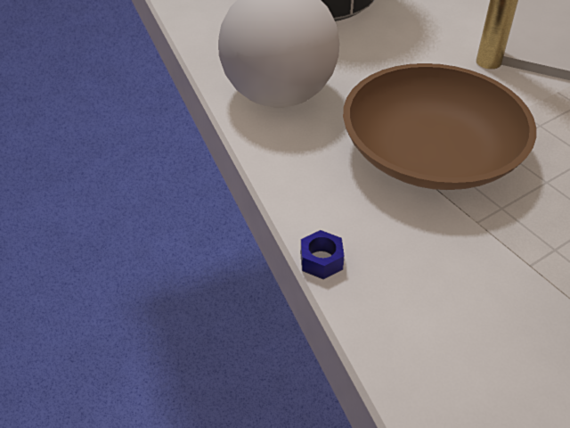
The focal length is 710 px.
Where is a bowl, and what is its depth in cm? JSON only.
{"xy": [439, 126], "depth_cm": 33.0}
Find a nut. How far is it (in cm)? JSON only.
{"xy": [324, 245], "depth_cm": 27.9}
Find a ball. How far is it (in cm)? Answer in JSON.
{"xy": [279, 49], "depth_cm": 30.6}
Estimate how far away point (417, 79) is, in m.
0.338
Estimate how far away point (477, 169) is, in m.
0.308
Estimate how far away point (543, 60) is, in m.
0.366
